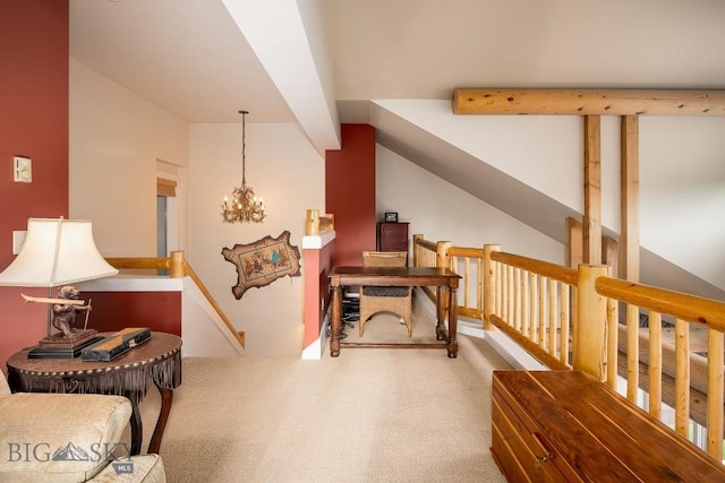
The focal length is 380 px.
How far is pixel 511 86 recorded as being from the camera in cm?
415

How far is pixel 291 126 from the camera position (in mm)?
6000

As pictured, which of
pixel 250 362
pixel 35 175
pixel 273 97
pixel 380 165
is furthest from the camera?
pixel 380 165

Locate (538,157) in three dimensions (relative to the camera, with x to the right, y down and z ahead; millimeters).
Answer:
(1977, -941, 4289)

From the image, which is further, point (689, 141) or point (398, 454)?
point (689, 141)

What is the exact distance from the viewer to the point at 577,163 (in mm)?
4262

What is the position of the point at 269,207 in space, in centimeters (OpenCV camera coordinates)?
(-148, -54, 604)

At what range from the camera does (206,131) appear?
19.5ft

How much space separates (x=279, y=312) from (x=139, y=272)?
2.10 meters

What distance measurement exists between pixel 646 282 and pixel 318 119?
479 centimetres

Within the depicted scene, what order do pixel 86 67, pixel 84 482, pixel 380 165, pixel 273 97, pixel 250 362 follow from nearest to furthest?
pixel 84 482
pixel 250 362
pixel 86 67
pixel 273 97
pixel 380 165

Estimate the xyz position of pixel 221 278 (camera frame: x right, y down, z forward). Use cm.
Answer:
(-222, 59, 600)

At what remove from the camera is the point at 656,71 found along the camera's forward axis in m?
3.91

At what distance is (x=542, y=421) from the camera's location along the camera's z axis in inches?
54.1

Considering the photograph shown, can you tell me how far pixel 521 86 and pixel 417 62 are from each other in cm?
118

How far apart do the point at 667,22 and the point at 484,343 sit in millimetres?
3347

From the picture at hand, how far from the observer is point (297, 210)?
6008 mm

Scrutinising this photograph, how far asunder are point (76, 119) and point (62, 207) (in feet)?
5.98

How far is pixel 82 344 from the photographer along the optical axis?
5.64 ft

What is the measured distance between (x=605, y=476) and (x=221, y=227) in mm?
5813

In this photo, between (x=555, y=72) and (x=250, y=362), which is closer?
(x=250, y=362)

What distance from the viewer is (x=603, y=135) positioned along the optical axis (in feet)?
13.8

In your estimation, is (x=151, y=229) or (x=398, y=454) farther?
(x=151, y=229)
